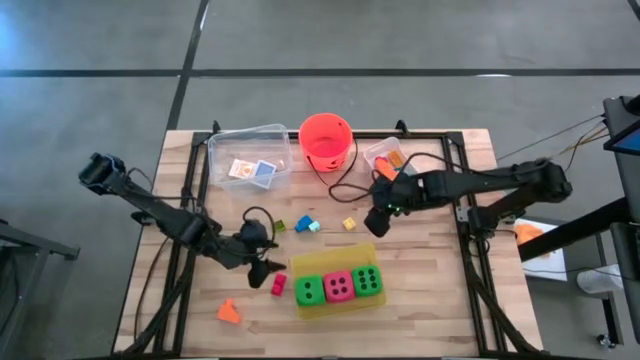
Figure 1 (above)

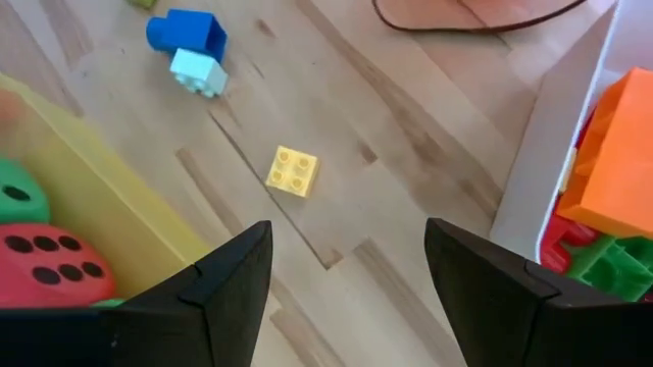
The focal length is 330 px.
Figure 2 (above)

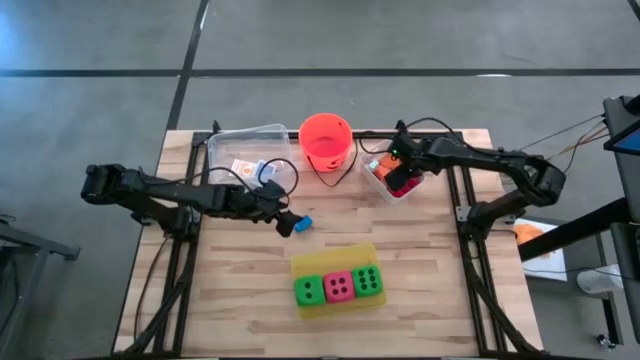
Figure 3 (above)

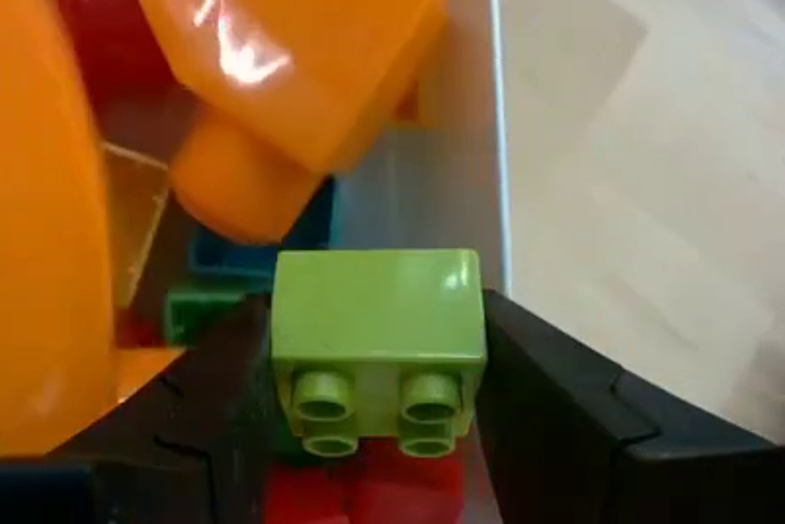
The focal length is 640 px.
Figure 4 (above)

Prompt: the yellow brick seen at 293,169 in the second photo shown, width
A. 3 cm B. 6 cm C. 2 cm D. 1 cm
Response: A

